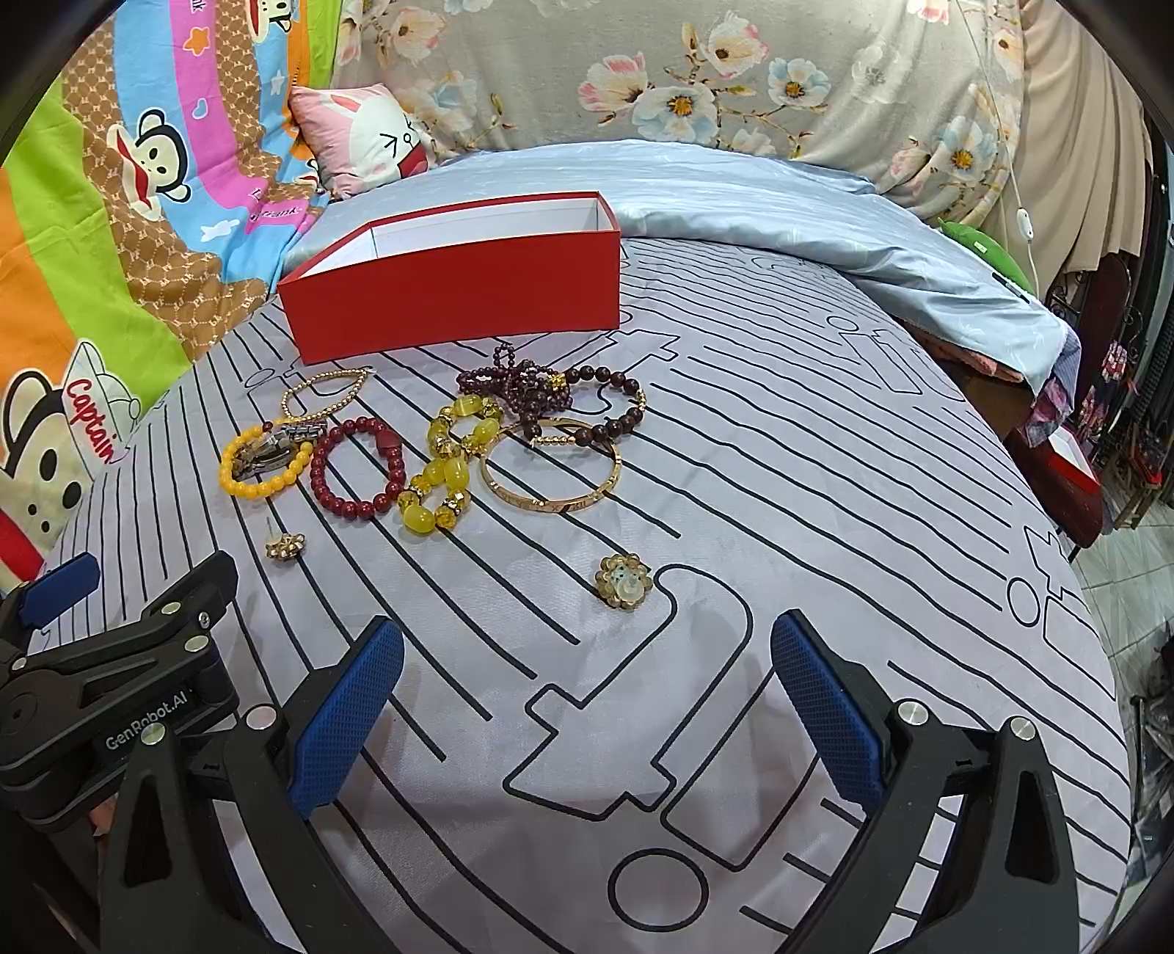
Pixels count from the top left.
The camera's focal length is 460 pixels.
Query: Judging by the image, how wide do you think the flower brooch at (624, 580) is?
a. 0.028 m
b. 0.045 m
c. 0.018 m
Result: c
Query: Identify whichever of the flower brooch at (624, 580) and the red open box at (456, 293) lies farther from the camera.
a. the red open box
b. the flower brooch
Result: a
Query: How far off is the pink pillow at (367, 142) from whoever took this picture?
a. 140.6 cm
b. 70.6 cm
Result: b
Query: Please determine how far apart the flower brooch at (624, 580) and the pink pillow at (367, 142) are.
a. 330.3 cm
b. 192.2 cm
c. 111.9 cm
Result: c
